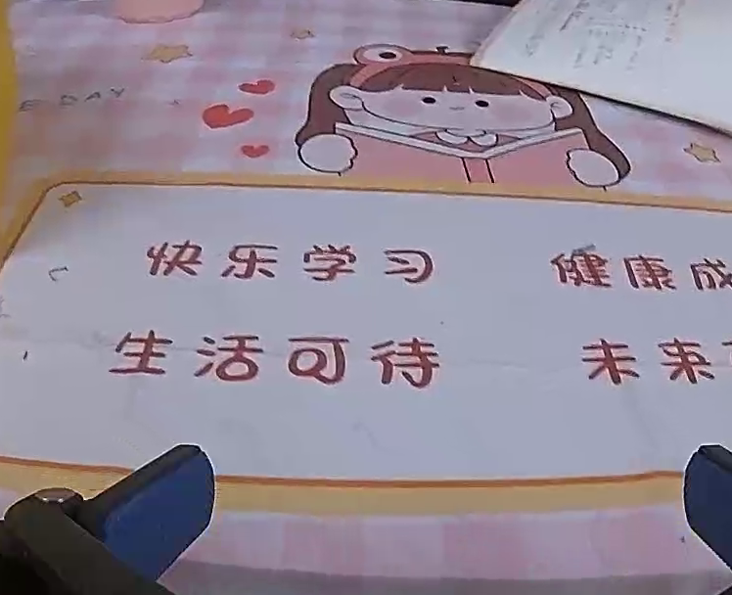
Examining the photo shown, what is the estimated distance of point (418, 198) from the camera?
1.282 ft

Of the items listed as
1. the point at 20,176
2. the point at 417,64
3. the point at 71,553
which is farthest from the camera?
the point at 417,64

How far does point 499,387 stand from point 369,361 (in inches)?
2.12

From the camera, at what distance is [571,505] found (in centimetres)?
24.6

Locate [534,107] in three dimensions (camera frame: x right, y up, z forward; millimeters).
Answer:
(117, 134, 491)

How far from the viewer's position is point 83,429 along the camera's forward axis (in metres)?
0.263

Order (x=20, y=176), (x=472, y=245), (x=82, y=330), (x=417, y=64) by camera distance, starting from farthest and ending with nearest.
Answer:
1. (x=417, y=64)
2. (x=20, y=176)
3. (x=472, y=245)
4. (x=82, y=330)

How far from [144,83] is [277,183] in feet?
0.565

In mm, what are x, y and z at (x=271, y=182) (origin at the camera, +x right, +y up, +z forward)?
(-52, 63, 397)

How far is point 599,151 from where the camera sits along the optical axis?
17.65 inches

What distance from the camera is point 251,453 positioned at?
10.25 inches

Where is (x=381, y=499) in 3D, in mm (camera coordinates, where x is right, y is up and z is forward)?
(4, -70, 248)

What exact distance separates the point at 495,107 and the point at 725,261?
0.653 ft

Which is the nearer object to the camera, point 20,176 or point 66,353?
point 66,353

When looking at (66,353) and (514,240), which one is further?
(514,240)

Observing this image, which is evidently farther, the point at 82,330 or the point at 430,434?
the point at 82,330

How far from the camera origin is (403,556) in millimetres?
231

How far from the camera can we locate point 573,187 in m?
0.410

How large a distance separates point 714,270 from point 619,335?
0.086 meters

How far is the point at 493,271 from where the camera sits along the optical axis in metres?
0.347

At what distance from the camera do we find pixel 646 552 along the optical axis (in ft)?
0.757

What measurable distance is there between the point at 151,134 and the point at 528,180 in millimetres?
232

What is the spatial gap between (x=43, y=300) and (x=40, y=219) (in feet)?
0.223
